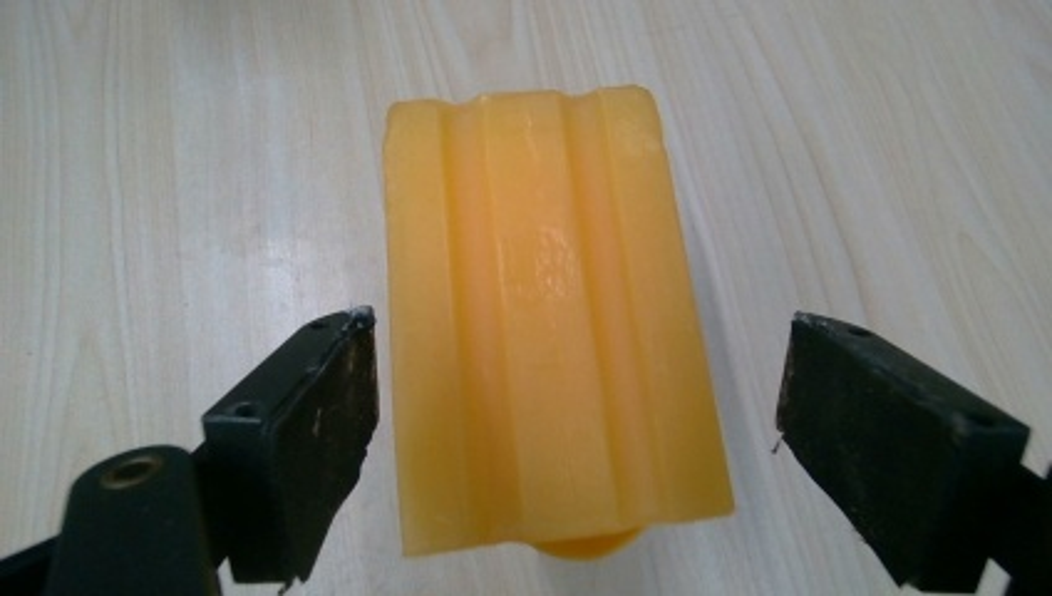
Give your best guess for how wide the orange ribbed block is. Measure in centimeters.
around 6.8cm
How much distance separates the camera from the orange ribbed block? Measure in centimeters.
around 11.4cm
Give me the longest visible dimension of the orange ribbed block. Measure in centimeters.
around 11.8cm
